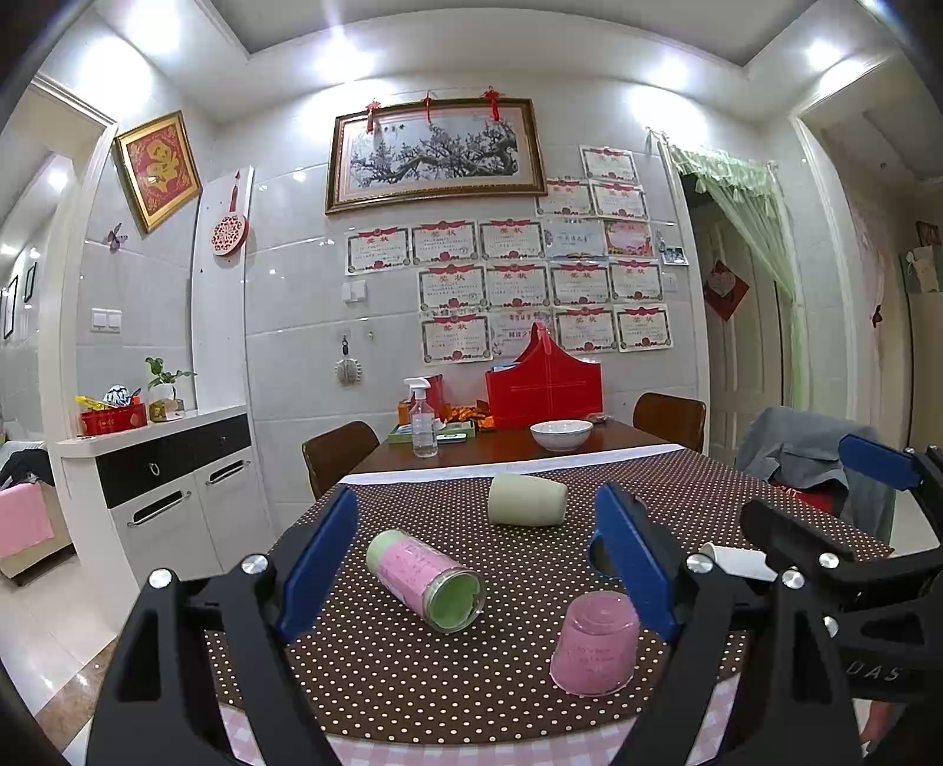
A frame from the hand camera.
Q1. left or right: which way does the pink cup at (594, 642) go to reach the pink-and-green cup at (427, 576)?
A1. left

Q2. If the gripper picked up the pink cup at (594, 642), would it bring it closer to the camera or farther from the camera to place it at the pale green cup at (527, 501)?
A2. farther

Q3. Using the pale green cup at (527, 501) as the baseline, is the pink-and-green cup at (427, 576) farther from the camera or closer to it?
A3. closer

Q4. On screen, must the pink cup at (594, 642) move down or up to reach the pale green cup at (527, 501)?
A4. up

